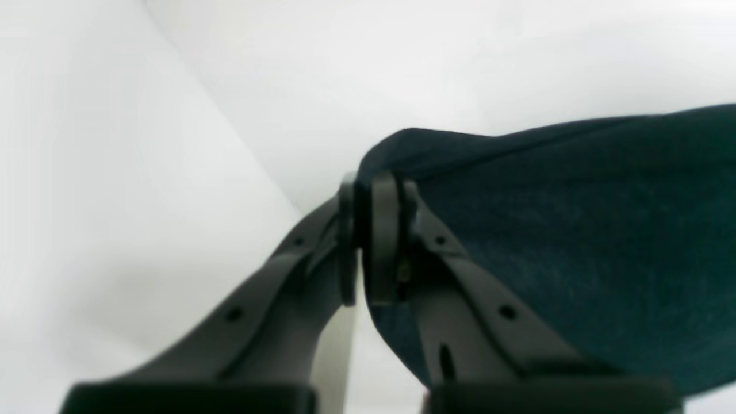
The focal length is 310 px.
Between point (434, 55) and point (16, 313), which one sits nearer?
point (16, 313)

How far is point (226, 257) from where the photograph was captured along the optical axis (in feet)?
1.477

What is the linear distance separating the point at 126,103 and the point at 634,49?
0.646 metres

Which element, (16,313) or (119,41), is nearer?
(16,313)

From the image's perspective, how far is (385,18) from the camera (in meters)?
0.399

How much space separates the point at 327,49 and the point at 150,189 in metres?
0.292

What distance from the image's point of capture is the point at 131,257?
35.2 cm

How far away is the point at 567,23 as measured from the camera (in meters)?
0.387

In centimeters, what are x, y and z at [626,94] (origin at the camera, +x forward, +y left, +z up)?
(43.2, -35.2, 16.2)

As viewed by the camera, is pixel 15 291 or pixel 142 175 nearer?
pixel 15 291

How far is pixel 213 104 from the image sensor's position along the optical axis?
479 millimetres

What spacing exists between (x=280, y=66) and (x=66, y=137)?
26.0cm

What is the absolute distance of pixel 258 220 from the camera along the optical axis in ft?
1.667

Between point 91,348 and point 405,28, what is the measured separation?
1.659ft

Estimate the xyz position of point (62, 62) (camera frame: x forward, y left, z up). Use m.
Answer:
(0.329, 0.336, 0.159)

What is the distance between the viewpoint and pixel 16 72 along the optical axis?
295 millimetres

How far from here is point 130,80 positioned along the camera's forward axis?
38.7 centimetres
